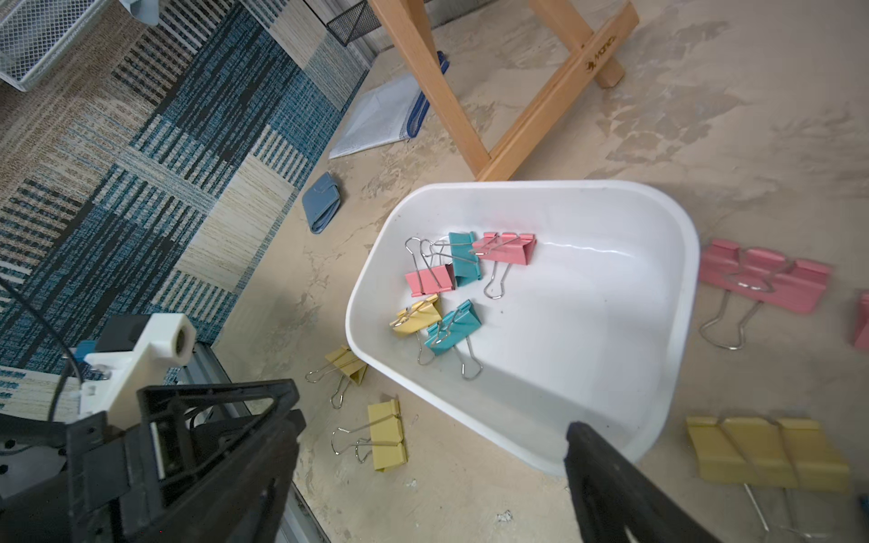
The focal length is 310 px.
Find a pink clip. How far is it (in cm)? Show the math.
Pixel: (756, 272)
Edge pixels: (756, 300), (769, 250)
Apparent size = sqrt((769 - 756)^2 + (300 - 250)^2) = 52 px
True size ≈ 3.0 cm
Distance = focal length * true size / apparent size = 310 * 3.0 / 52 = 17.9 cm
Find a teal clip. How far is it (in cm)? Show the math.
Pixel: (460, 323)
Edge pixels: (427, 346), (475, 312)
Apparent size = sqrt((475 - 427)^2 + (346 - 312)^2) = 59 px
True size ≈ 5.3 cm
Distance = focal length * true size / apparent size = 310 * 5.3 / 59 = 27.8 cm
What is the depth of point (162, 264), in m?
0.567
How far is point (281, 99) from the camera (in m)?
0.654
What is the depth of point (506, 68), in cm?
41.7
